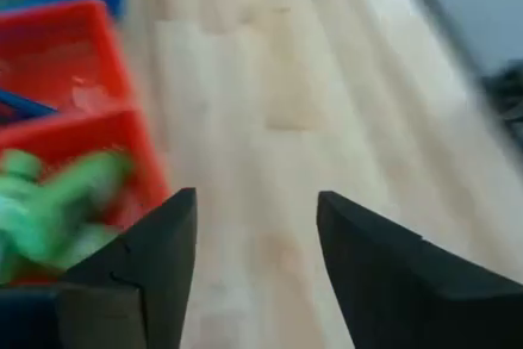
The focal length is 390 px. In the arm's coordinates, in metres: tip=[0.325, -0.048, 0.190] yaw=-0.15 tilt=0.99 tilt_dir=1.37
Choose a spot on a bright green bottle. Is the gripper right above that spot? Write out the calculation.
Bright green bottle: pixel (78, 193)
Spot straight below the gripper: (213, 333)
Error right in the picture: about -0.097 m
Error up in the picture: about 0.074 m
Picture right, in the arm's axes = (cos(yaw), sin(yaw)) = (cos(-0.15), sin(-0.15)) = (0.989, -0.149)
Picture up, in the arm's axes = (-sin(yaw), cos(yaw)) = (0.149, 0.989)
Move = error right * picture right + error up * picture up = -0.097 * (0.989, -0.149) + 0.074 * (0.149, 0.989) = (-0.085, 0.088) m
Target = tip + move = (0.325, -0.048) + (-0.085, 0.088) = (0.240, 0.040) m
Distance to move = sqrt((-0.085)^2 + 0.088^2) = 0.122 m
Lined up (within 0.02 m)? 0.122 >= 0.02, so no
